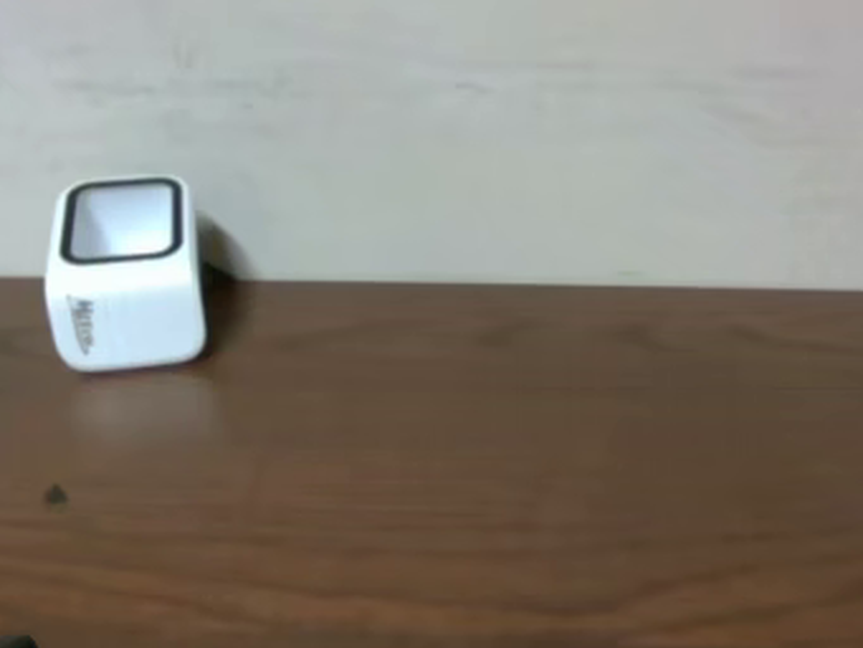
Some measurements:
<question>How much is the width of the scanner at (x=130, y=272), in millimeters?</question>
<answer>It measures about 91 mm.</answer>
